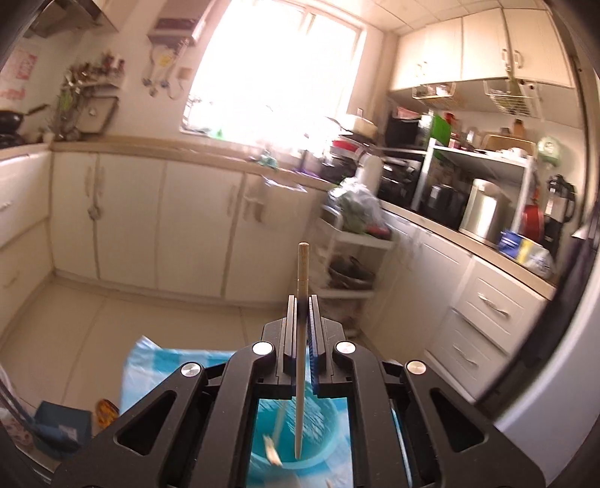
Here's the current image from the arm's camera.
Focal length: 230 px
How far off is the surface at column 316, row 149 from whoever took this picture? 1593 mm.
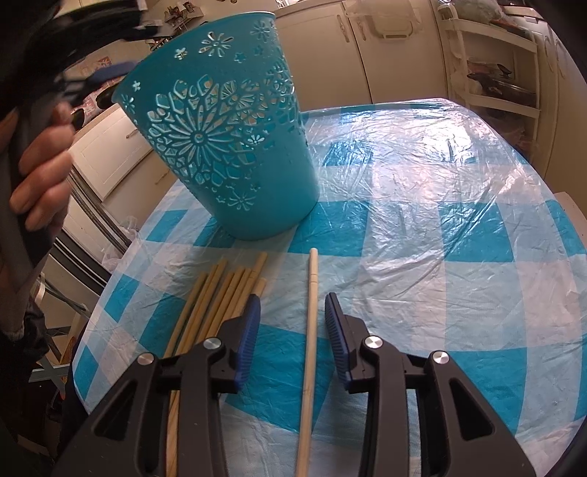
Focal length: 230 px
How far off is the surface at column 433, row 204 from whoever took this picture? 147 mm.
